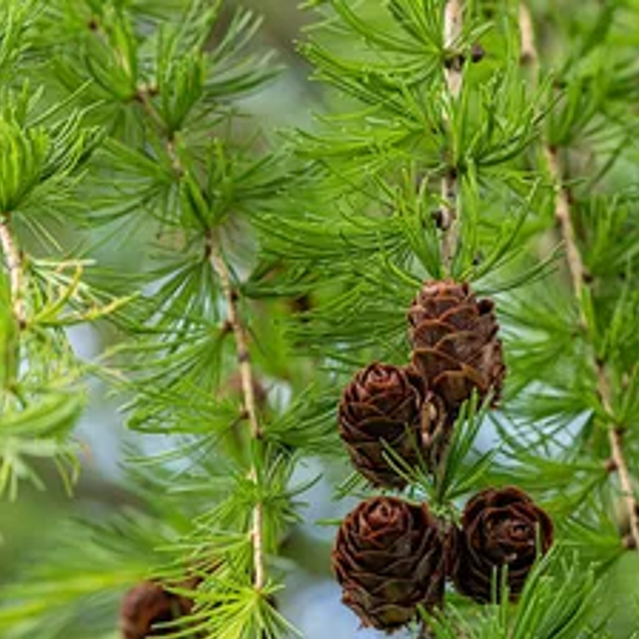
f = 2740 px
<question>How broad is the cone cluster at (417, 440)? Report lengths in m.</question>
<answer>0.036</answer>
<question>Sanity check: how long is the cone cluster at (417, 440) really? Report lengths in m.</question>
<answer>0.061</answer>
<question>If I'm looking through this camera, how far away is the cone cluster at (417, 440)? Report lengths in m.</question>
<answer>0.496</answer>
